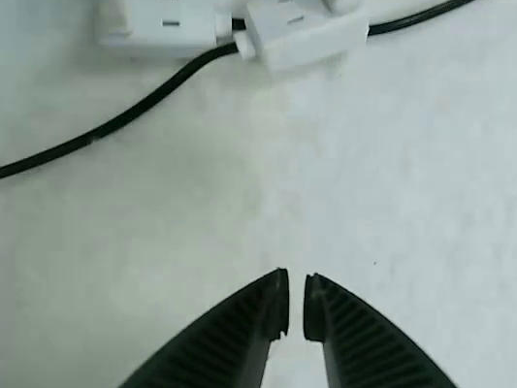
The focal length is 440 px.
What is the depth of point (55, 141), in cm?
20.4
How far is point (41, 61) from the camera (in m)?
0.204
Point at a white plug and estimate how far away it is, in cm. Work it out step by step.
Location: (298, 26)
Endpoints: (236, 43), (363, 7)
Apparent size = √((363 − 236)² + (43 − 7)²) = 132 px
Actual size ≈ 5.9 cm
Distance from the camera = focal length × actual size ÷ apparent size = 440 × 5.9 ÷ 132 = 19.7 cm
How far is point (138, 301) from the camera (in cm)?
20.6
